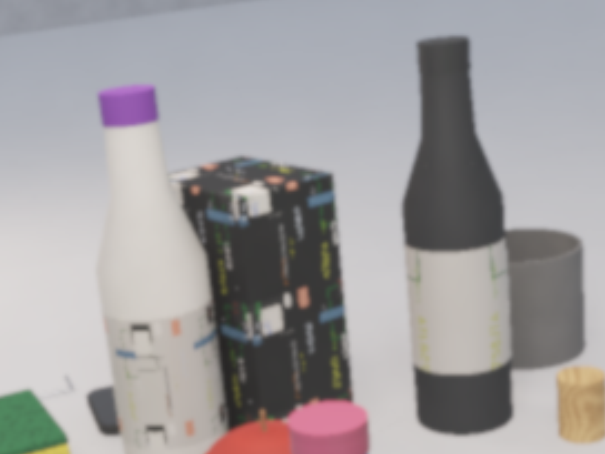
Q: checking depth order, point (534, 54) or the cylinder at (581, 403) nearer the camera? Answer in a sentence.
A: Of point (534, 54) and the cylinder at (581, 403), nearest the camera position is the cylinder at (581, 403).
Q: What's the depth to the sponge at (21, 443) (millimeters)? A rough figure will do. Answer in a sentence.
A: The distance between the camera and the sponge at (21, 443) comes out to 705 mm.
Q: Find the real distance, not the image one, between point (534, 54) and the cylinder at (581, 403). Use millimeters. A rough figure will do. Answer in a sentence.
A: The straight-line distance between point (534, 54) and the cylinder at (581, 403) is 1592 mm.
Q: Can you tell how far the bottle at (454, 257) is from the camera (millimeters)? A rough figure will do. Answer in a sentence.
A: Relative to the camera, the bottle at (454, 257) sits at a depth of 709 mm.
